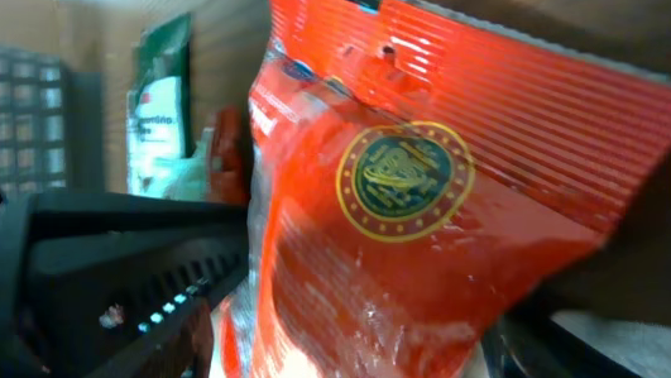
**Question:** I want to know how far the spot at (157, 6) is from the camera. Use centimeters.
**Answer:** 28

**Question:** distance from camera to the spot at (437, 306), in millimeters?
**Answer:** 80

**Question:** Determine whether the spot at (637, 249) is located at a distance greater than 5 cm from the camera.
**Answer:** yes

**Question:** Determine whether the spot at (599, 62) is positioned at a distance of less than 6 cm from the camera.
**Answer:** no

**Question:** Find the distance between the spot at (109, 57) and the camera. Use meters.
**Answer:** 0.41

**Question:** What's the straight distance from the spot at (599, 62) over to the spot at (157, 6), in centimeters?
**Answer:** 29

